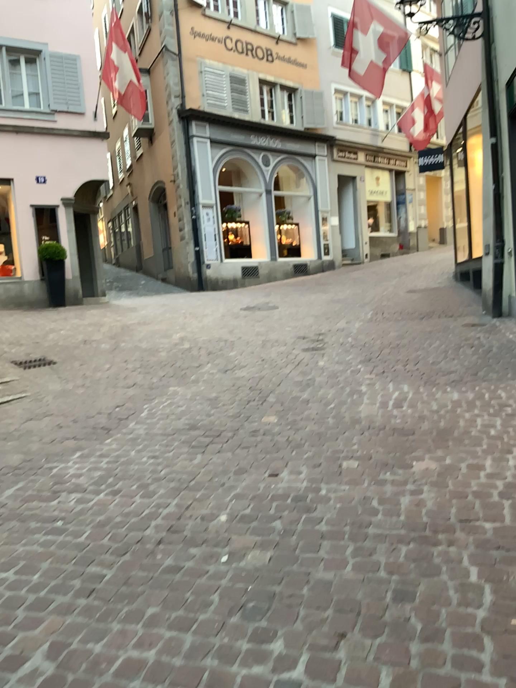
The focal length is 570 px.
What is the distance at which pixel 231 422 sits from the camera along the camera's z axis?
4273 mm

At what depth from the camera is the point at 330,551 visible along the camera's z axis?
2375 mm

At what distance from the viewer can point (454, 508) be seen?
8.61 ft

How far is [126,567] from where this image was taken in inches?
95.4

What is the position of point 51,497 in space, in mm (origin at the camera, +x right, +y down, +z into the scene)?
(-1142, 892, 3182)

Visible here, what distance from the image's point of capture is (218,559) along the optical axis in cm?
241

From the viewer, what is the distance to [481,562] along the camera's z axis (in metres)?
2.19

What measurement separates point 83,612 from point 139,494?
0.99 meters

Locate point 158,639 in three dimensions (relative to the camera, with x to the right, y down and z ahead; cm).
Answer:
(-33, 103, 195)

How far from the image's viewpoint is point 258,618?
2.00 meters

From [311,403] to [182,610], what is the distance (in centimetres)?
261

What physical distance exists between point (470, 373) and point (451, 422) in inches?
52.2

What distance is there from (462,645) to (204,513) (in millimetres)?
1386

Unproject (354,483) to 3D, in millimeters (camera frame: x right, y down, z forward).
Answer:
(511, 769, 2992)

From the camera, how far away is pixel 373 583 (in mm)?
2119

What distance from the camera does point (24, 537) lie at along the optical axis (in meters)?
2.76

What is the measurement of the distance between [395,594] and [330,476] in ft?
3.59
